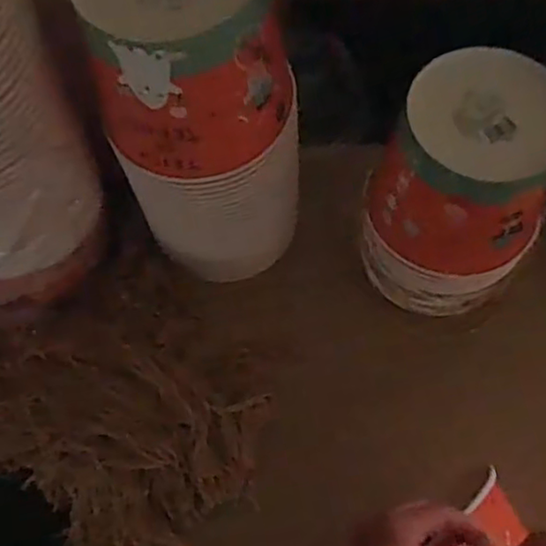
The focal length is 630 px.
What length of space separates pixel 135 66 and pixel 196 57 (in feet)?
0.13

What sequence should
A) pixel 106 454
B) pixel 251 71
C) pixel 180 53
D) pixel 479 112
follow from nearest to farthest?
pixel 180 53, pixel 251 71, pixel 479 112, pixel 106 454

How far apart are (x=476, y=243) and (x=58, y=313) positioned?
378 millimetres

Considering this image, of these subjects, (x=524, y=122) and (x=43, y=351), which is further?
(x=43, y=351)

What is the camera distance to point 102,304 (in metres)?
0.61

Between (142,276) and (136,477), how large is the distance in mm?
199

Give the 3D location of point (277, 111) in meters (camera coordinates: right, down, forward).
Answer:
(0.004, -0.126, 0.504)

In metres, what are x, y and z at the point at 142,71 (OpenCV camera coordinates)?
(-0.085, -0.130, 0.419)

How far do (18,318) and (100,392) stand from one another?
0.333 feet

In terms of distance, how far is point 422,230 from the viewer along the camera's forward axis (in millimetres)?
539

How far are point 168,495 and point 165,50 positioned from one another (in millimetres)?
376

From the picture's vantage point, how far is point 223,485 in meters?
0.57

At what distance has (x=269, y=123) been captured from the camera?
50.2 centimetres

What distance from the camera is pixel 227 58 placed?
427 millimetres

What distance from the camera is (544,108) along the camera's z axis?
49.5 cm

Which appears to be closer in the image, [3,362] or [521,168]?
[521,168]

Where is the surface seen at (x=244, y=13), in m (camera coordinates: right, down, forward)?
(-0.018, -0.167, 0.418)

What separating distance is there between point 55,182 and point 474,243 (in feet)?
1.10

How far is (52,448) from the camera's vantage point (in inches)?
21.19

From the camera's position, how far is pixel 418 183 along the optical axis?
0.51 metres

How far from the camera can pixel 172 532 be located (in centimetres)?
56.5

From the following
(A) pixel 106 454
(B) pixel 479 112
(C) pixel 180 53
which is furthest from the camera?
(A) pixel 106 454

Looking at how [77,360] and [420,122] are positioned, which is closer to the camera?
[420,122]
